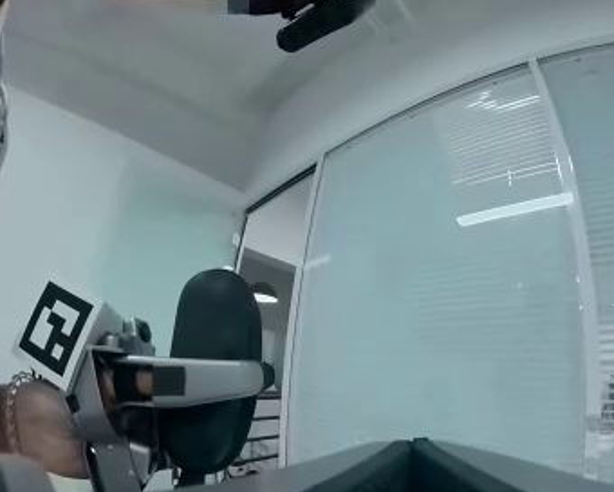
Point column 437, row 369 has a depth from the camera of 638 millimetres.
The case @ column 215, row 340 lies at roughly 213 millimetres from the camera.
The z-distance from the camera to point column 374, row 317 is 890 millimetres.
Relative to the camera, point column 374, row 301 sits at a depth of 916 millimetres.
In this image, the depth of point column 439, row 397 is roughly 602 millimetres.
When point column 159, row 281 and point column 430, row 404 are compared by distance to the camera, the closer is point column 430, row 404.
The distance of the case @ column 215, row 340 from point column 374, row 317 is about 757 millimetres.
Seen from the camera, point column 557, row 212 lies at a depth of 524 millimetres.
